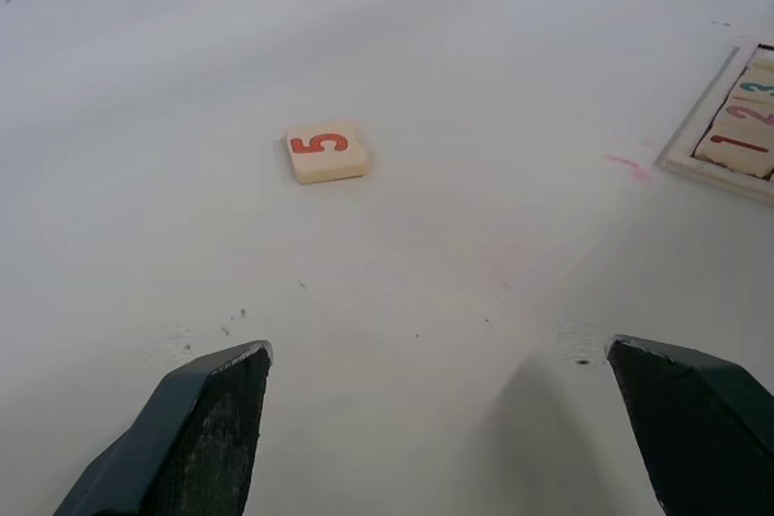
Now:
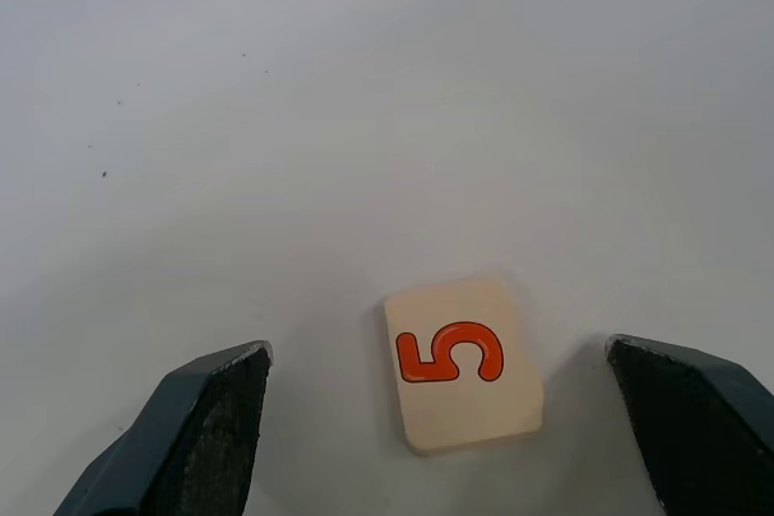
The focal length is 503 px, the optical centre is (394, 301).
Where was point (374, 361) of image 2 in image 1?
[274, 156]
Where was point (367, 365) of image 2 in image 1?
[270, 158]
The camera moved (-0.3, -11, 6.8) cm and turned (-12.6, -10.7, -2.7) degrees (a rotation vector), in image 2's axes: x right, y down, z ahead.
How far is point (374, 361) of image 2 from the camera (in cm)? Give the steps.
In image 1: (274, 156)
Lens distortion: small
Without the rotation = (274, 156) rotated by (12.6, 10.7, 2.7) degrees = (374, 28)
Disparity in y = 28 − 361 = -333 px
Pixels from centre = 28 − 301 = -273 px
Depth = (focal length × move down − pixels from centre × move ahead) / disparity = (503 × (-11) − (-273) × 6.8) / (-333) = (-5533 − (-1856.4)) / (-333) = -3676.6 / (-333) = 11.0 cm
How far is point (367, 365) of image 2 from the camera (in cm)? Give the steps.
In image 1: (270, 158)
Lens distortion: small
Without the rotation = (270, 158) rotated by (12.6, 10.7, 2.7) degrees = (370, 30)
Disparity in y = 30 − 365 = -335 px
Pixels from centre = 30 − 301 = -271 px
Depth = (focal length × move down − pixels from centre × move ahead) / disparity = (503 × (-11) − (-271) × 6.8) / (-335) = (-5533 − (-1842.8)) / (-335) = -3690.2 / (-335) = 11.0 cm
